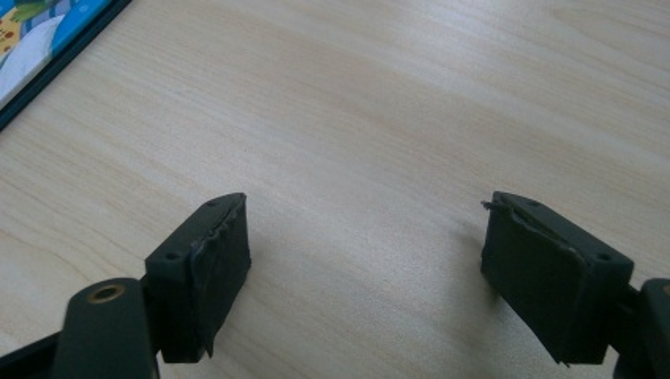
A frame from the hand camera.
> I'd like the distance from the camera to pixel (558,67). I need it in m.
around 0.141 m
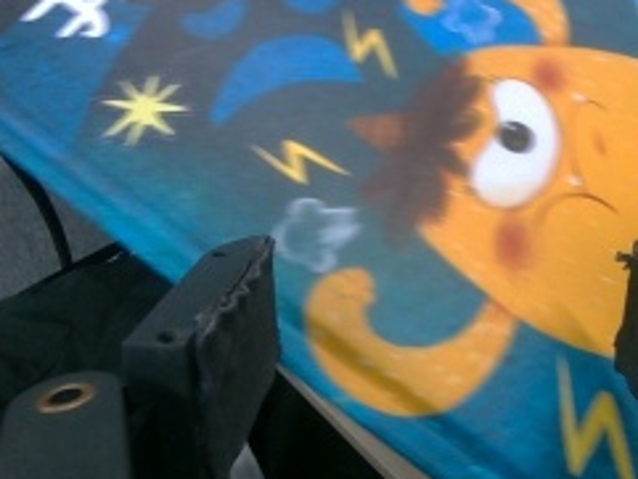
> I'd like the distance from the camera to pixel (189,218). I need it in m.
around 0.127 m
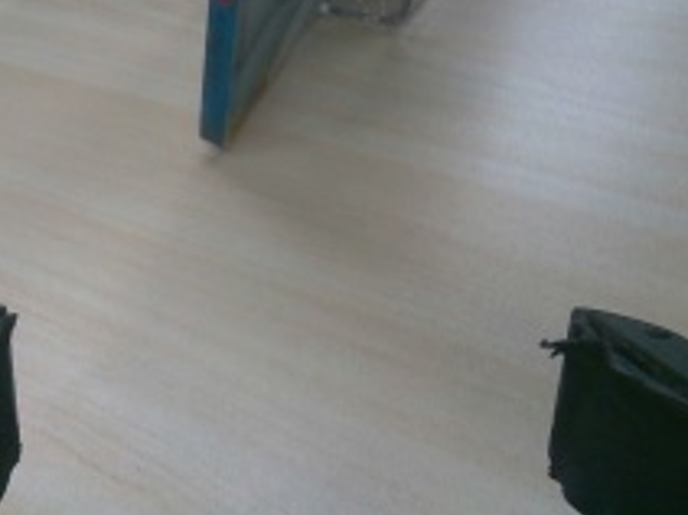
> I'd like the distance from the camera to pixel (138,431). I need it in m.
around 0.153 m
